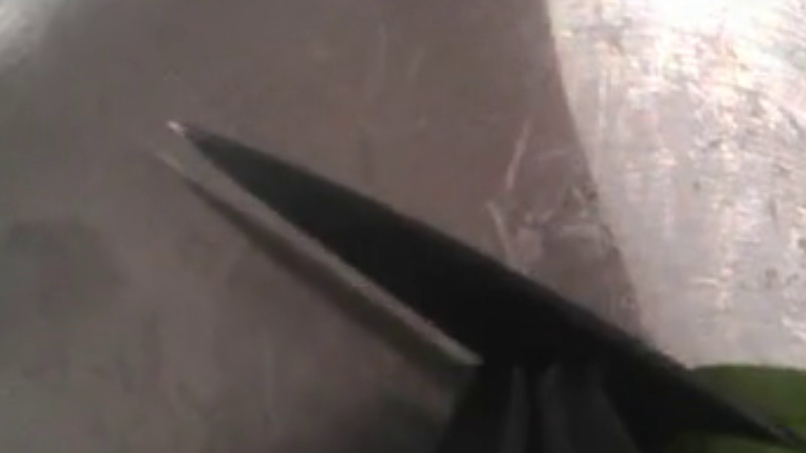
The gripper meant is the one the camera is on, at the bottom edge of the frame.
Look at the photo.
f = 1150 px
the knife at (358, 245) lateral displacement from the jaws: 0.02 meters left
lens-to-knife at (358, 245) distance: 0.13 meters
